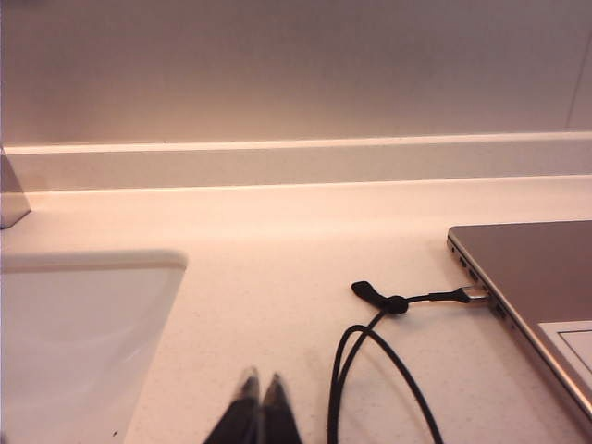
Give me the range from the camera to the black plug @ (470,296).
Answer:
29.2 centimeters
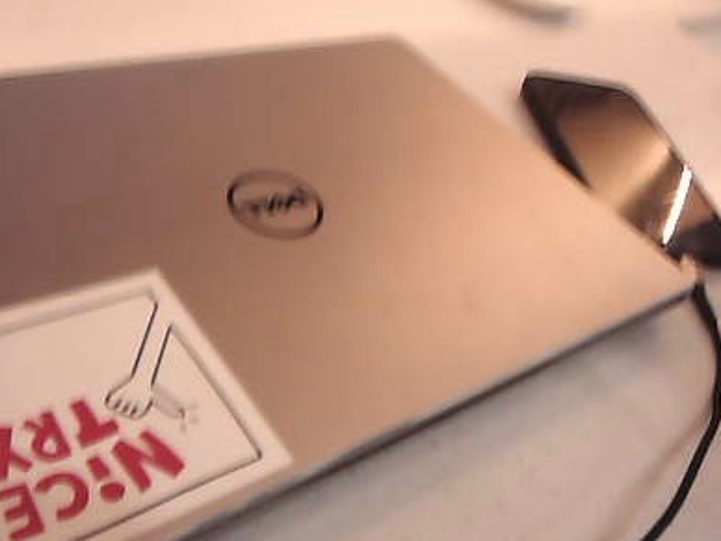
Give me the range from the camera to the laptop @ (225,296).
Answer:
29.9 centimeters
